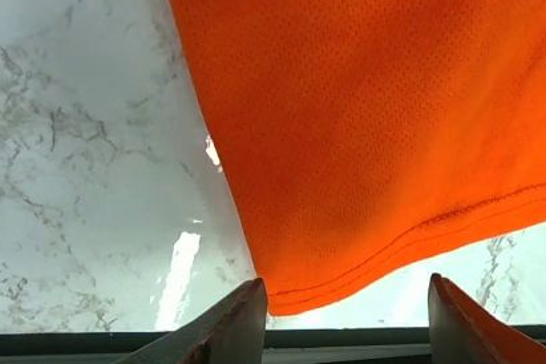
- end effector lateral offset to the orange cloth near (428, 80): 23mm to the right.
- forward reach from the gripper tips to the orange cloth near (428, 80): 37mm.
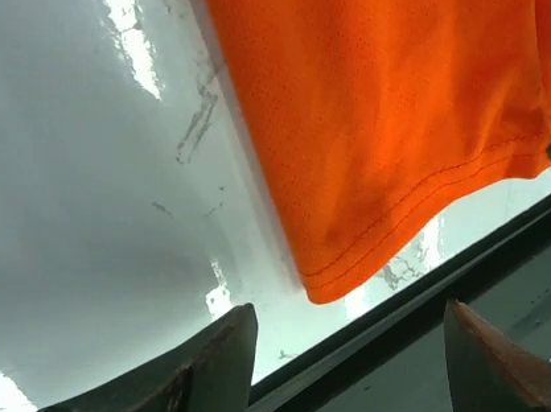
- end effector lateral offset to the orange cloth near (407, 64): 18mm to the right.
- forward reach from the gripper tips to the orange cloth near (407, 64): 61mm.
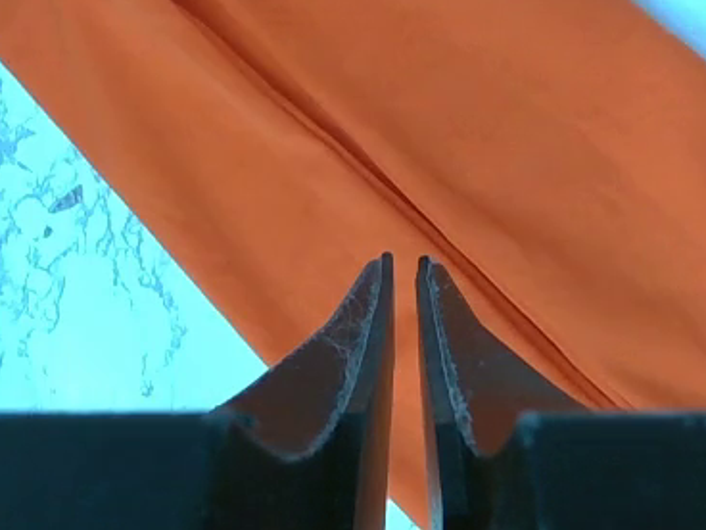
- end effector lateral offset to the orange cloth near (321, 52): 36mm to the left.
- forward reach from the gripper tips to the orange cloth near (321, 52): 167mm.
